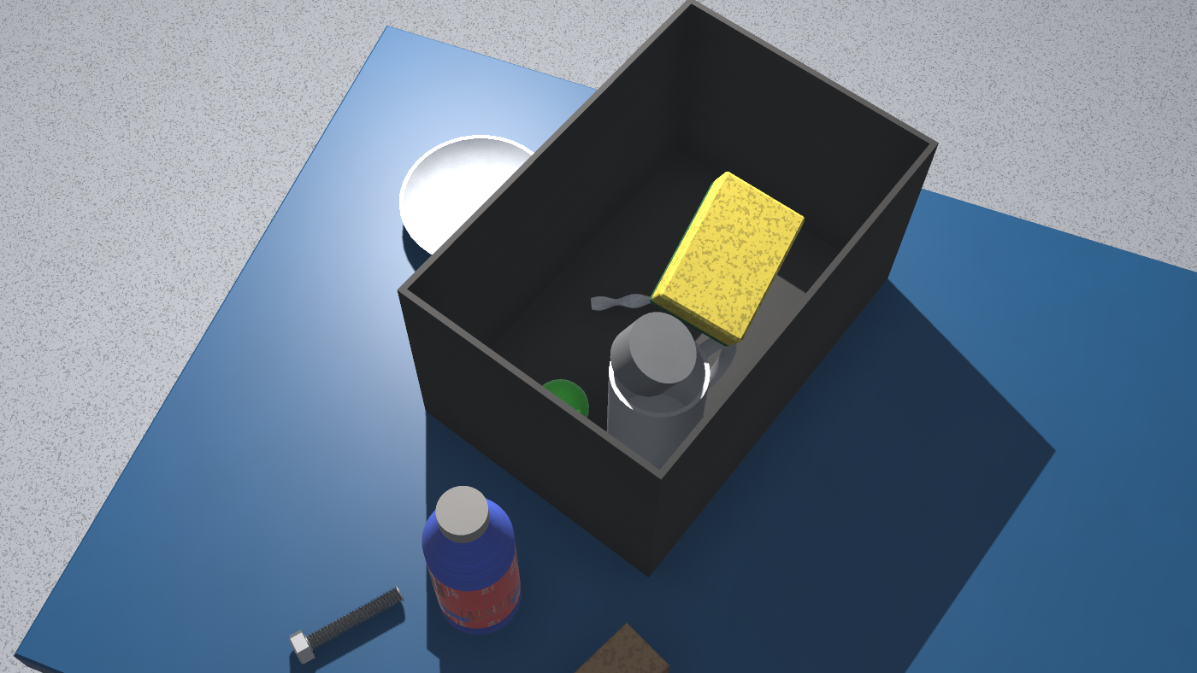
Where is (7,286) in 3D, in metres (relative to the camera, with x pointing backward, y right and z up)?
(-2.008, -0.868, 0.073)

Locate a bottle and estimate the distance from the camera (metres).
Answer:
(472,561), 0.797 metres

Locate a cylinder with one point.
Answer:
(653, 354)

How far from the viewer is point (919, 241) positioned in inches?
41.39

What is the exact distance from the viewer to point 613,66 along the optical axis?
7.276 ft

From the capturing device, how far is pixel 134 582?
3.003 ft

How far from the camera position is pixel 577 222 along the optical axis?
3.282 feet

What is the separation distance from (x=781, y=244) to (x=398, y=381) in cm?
29.6

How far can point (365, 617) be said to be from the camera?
894mm

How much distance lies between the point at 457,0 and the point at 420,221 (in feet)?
4.367

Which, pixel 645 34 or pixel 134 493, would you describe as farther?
pixel 645 34

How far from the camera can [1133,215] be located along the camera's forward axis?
6.847ft

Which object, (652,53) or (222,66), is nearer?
(652,53)

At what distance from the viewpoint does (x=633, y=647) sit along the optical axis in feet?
2.786

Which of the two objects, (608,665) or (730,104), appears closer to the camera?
(608,665)

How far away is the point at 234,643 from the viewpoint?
0.896 meters

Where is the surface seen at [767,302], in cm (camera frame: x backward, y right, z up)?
(-102.0, 12.6, 2.5)

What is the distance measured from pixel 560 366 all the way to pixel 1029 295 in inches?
14.08

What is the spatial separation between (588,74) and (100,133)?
0.774 m
